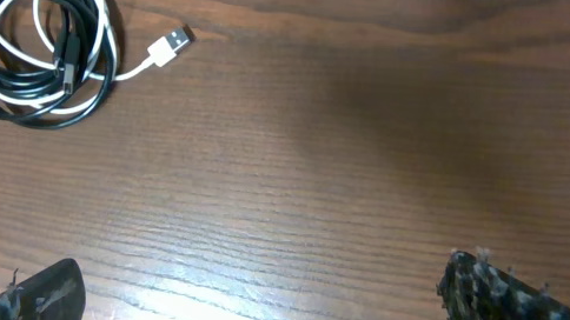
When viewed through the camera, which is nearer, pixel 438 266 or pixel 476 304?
pixel 476 304

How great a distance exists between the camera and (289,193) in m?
0.228

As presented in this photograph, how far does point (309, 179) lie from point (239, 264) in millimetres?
65

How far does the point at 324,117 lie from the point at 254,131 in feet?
0.139

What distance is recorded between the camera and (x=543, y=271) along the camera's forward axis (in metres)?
0.220

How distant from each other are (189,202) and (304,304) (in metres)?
0.091

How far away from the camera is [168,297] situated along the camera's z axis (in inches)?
8.90

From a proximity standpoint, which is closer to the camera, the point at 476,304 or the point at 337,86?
the point at 476,304

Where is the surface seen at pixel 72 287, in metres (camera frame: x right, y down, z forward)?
(-0.050, 0.030, 0.085)

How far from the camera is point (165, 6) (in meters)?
0.240

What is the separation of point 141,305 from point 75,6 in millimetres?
190

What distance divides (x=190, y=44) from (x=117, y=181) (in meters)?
0.098

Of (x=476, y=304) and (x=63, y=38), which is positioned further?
(x=63, y=38)

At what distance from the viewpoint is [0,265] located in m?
0.231

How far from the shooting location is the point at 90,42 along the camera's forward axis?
23.1 cm

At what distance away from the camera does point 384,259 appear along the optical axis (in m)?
0.223

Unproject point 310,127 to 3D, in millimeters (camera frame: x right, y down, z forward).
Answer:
(15, -19, 231)

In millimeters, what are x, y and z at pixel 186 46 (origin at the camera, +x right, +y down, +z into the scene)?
(-62, -72, 237)

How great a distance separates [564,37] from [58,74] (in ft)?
0.982

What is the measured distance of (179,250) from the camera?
0.748 ft

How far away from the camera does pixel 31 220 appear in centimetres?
23.3
